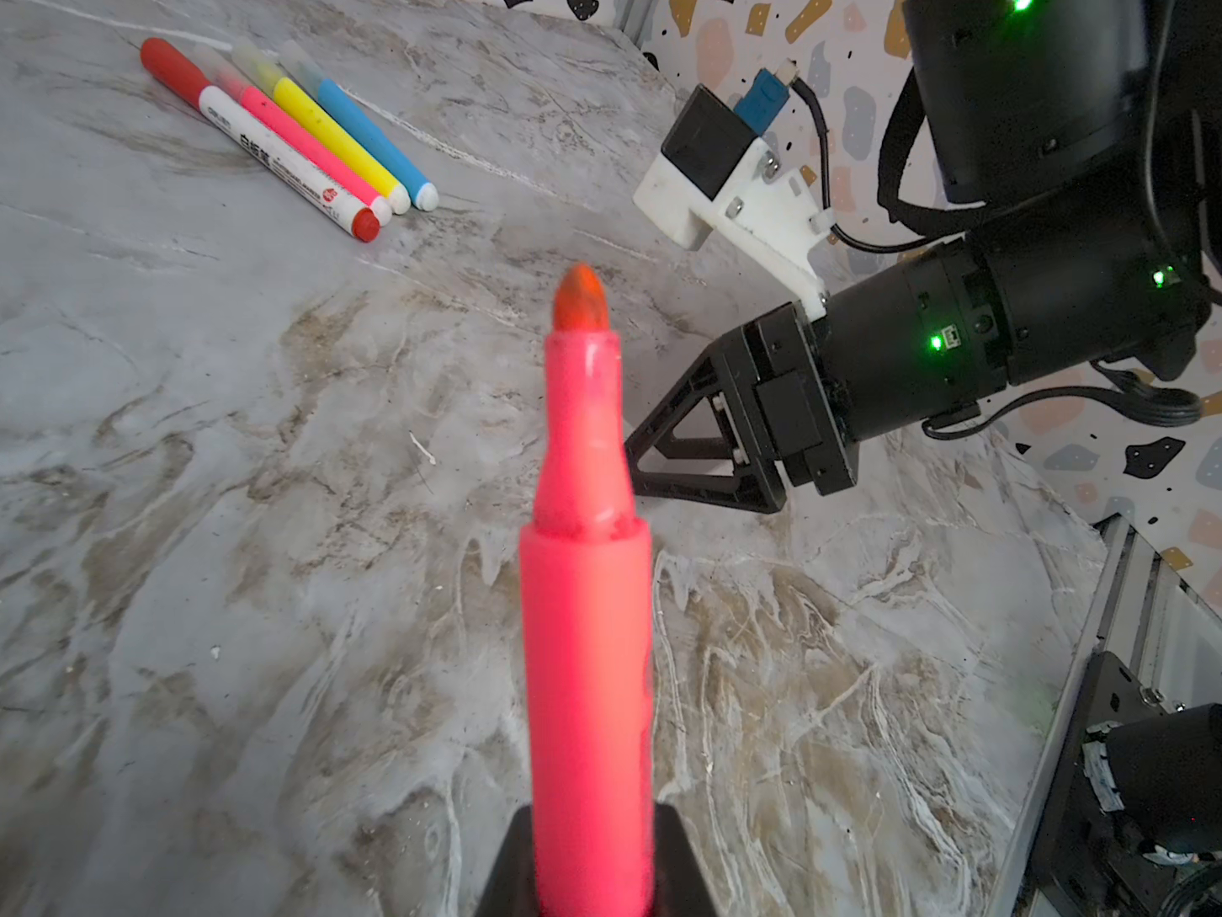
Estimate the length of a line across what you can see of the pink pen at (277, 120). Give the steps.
Real span ≈ 14.9 cm
Edges: (193, 47), (390, 219)
Apparent span = √((390 - 193)² + (219 - 47)²) = 262 px
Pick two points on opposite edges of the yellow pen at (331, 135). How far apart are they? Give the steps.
Real span ≈ 14.3 cm
Edges: (234, 45), (409, 207)
Apparent span = √((409 - 234)² + (207 - 45)²) = 238 px
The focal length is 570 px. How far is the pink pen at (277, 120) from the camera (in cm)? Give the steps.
Depth = focal length · real span / apparent span = 570 · 14.9 / 262 = 32.4 cm
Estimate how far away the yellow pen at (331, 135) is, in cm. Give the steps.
Depth = focal length · real span / apparent span = 570 · 14.3 / 238 = 34.2 cm
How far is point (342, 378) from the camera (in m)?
0.260
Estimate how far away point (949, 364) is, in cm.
20.3
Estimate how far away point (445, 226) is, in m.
0.345
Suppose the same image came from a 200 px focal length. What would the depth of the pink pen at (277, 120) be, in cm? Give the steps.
Depth = focal length · real span / apparent span = 200 · 14.9 / 262 = 11.4 cm
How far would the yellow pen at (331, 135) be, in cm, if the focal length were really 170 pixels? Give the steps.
Depth = focal length · real span / apparent span = 170 · 14.3 / 238 = 10.2 cm
